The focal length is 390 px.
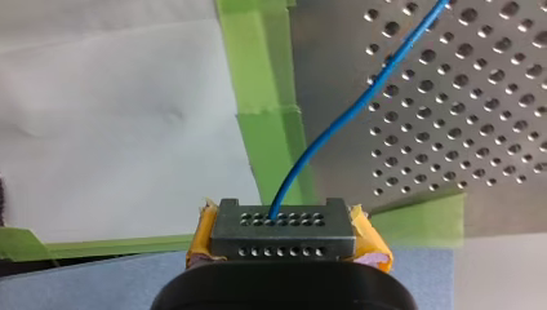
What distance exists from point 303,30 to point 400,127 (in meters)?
0.094

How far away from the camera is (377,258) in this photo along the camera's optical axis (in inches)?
4.50

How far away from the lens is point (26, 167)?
0.328 m

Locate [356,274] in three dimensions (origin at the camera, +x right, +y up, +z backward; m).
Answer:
(0.017, -0.023, -0.081)

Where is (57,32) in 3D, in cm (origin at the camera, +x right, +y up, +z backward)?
(-13.5, 8.2, -24.2)

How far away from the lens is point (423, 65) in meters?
0.231

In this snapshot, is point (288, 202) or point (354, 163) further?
point (288, 202)

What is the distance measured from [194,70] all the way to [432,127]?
16.1 cm

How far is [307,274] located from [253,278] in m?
0.011

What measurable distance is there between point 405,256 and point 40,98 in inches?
14.13

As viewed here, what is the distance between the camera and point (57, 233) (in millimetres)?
387

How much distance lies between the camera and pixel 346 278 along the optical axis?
8.0 centimetres

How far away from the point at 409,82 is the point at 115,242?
0.311 m

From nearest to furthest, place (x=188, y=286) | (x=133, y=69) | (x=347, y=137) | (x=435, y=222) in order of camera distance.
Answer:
1. (x=188, y=286)
2. (x=133, y=69)
3. (x=347, y=137)
4. (x=435, y=222)

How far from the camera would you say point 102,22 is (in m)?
0.234

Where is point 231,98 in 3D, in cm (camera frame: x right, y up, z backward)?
(-2.9, 4.5, -25.8)

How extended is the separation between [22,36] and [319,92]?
19.1 cm

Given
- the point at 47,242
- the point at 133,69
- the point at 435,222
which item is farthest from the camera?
the point at 47,242

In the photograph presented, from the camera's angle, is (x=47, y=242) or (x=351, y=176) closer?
(x=351, y=176)

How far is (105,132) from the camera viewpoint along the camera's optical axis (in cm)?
29.1

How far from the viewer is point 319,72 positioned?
0.240 metres

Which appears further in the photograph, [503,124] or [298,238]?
[503,124]

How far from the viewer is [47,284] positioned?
1.340 ft
